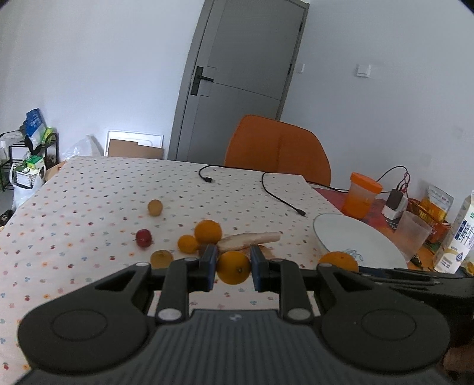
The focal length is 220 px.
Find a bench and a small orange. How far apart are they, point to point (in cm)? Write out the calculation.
Bench: pixel (89, 207), depth ≈ 29.6 cm
Small orange: pixel (233, 267), depth ≈ 12.9 cm
Difference across the image ≈ 23.3 cm
Depth difference = 29.6 - 12.9 = 16.7 cm
Total distance = √(difference across the image² + depth difference²) = √(23.3² + 16.7²) = 28.7 cm
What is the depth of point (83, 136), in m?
1.39
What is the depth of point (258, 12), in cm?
130.4
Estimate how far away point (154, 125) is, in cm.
155.1
